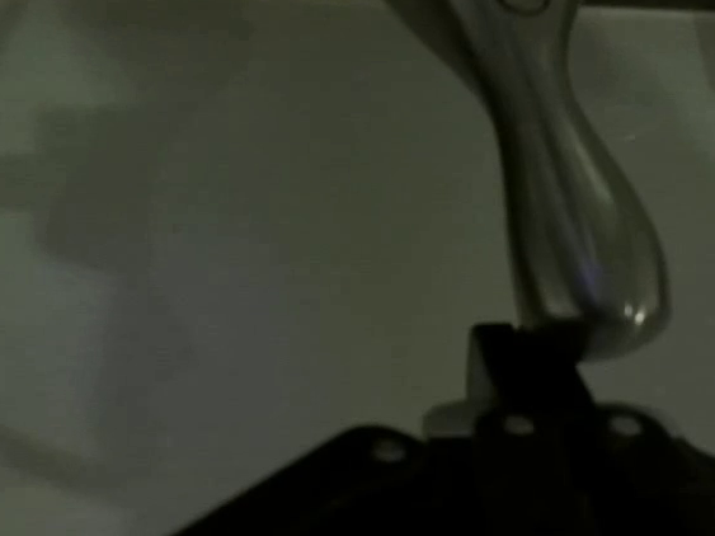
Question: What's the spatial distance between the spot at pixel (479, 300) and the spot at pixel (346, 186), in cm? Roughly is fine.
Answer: 5 cm

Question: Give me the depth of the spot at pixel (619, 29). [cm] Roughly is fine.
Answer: 32 cm

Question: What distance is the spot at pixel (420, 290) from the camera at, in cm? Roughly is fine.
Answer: 28 cm

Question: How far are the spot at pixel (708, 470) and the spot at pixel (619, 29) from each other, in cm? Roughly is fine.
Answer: 23 cm

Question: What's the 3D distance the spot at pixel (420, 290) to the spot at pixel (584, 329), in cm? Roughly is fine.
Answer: 14 cm

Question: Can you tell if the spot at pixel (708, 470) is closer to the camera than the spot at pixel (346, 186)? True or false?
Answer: true

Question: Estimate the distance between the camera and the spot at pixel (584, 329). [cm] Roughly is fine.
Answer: 14 cm

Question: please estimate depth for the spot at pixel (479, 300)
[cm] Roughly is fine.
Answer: 28 cm

